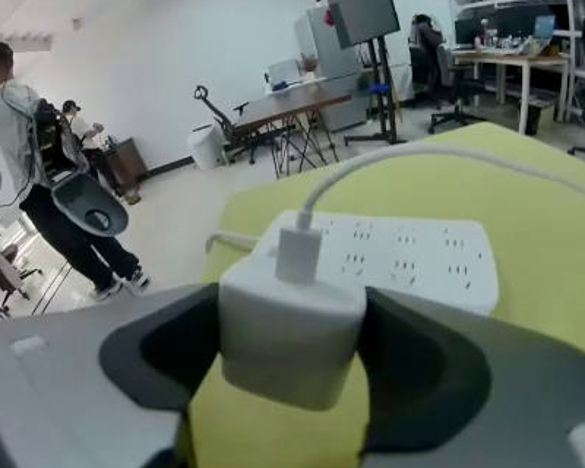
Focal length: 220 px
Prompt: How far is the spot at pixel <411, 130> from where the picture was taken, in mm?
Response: 2010

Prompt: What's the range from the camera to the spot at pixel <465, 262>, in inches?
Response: 6.0

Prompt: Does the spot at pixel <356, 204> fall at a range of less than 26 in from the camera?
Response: yes

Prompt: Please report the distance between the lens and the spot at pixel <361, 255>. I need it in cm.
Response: 19.2

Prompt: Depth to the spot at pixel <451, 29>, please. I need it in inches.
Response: 78.9

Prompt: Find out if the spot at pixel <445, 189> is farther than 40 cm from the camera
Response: no

